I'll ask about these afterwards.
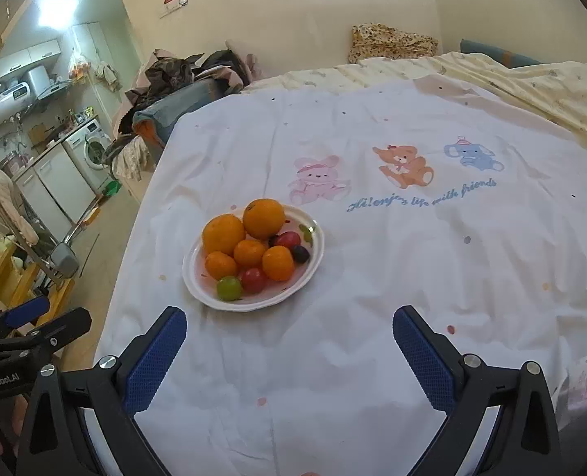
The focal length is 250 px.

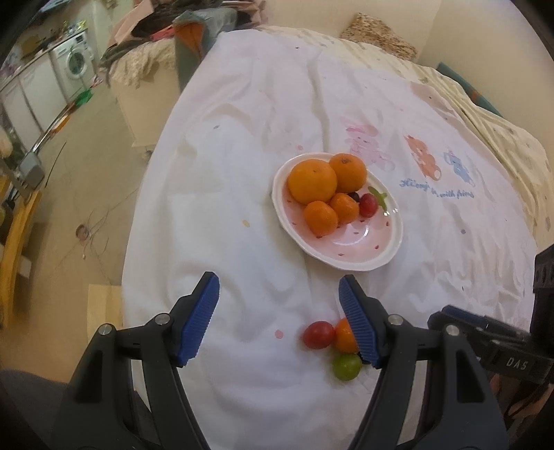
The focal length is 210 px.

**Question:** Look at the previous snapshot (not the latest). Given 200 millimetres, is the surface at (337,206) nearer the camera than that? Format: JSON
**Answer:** {"result": false}

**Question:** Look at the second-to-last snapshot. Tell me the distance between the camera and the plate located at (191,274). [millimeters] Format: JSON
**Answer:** {"result_mm": 320}

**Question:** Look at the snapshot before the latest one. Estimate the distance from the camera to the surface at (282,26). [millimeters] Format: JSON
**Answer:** {"result_mm": 1159}

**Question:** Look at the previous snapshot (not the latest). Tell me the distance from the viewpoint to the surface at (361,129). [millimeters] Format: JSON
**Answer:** {"result_mm": 531}

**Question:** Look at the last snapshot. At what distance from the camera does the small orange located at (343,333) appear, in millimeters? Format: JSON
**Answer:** {"result_mm": 189}

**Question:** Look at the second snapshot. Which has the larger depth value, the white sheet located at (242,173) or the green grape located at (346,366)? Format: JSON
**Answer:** {"result": "white sheet"}

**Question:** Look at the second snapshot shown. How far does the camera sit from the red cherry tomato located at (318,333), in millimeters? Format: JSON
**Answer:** {"result_mm": 190}

